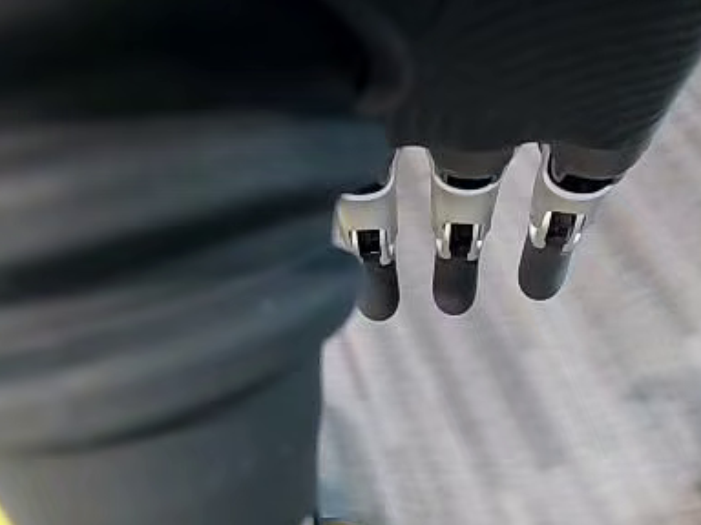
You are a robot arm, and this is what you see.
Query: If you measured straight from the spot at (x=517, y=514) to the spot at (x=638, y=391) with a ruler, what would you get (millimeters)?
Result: roughly 187 mm
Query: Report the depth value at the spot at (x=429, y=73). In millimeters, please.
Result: It's roughly 67 mm from the lens.
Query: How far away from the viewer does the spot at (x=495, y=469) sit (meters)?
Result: It's about 0.583 m away.
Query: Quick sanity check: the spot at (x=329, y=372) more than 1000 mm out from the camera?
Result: No.
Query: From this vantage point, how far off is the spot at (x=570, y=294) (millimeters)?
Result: Maybe 614 mm.
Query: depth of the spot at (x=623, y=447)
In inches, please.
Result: 20.5 in from the camera.
